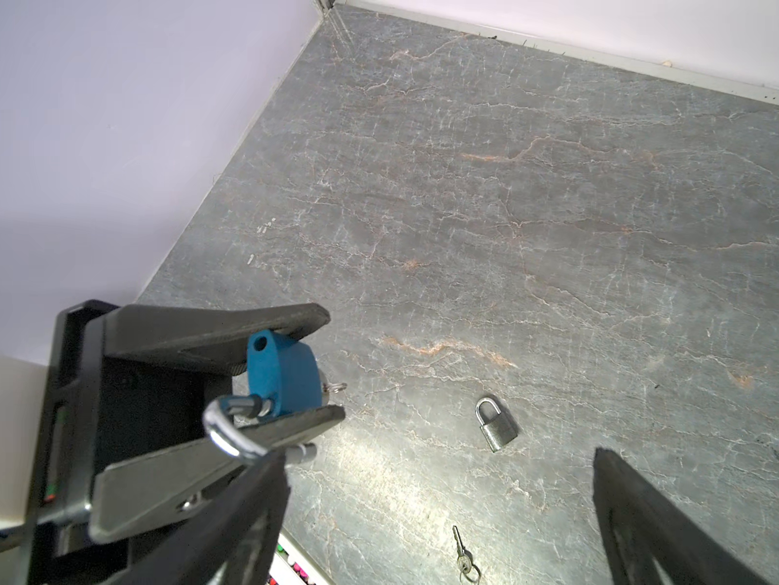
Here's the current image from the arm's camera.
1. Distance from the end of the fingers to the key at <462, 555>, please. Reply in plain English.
The distance separating the key at <462, 555> from the fingertips is 33.5 cm.
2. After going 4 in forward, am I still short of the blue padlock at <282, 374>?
no
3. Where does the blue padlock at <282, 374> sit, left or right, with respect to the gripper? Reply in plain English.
The lateral correction needed for the blue padlock at <282, 374> is to the left.
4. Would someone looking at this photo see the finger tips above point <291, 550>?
Yes.
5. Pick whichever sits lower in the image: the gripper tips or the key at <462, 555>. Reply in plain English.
In the image, the key at <462, 555> appears lower than the gripper tips.
